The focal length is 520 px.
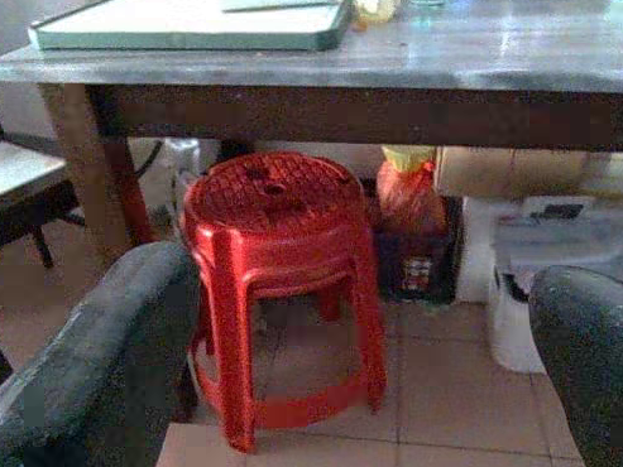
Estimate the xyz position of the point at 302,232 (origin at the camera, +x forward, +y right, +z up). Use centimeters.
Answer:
(75.1, -1.2, 0.0)

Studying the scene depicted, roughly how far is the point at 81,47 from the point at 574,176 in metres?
0.92

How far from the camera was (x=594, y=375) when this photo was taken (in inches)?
3.04

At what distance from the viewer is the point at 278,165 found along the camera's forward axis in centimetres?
90.5

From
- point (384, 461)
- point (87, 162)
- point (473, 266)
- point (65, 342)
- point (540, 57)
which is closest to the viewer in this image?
point (65, 342)

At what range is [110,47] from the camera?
61.3cm

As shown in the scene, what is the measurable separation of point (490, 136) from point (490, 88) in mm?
68

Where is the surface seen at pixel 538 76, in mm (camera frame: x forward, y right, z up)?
(485, 219, 151)

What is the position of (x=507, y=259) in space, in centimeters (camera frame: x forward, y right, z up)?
(95.8, 37.2, -4.9)

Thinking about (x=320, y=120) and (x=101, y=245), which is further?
(x=101, y=245)

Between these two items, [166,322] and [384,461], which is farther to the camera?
[384,461]

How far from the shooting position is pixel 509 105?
1.710ft

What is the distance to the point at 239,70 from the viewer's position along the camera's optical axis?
0.53 meters

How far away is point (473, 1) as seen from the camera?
789mm

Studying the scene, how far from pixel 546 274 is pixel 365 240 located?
72.2 cm

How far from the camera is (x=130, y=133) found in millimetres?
655

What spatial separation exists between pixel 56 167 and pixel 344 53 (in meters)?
0.73

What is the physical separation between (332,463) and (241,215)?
48.7cm

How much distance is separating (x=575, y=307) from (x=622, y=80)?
485mm

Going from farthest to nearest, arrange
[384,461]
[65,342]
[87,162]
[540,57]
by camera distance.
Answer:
1. [384,461]
2. [87,162]
3. [540,57]
4. [65,342]

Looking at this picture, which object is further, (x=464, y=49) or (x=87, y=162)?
(x=87, y=162)

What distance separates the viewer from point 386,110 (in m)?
0.55

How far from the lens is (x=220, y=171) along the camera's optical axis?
0.90m
